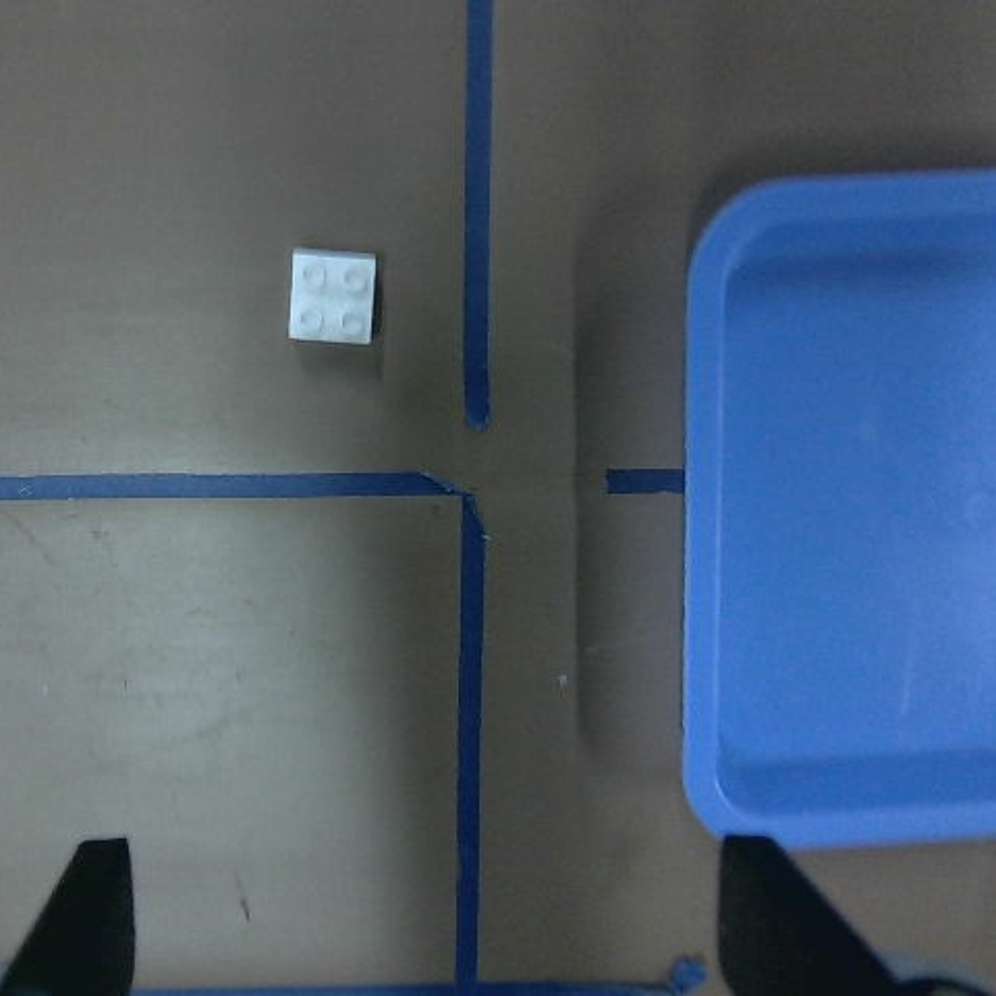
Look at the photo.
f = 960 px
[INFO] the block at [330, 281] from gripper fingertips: 26 centimetres
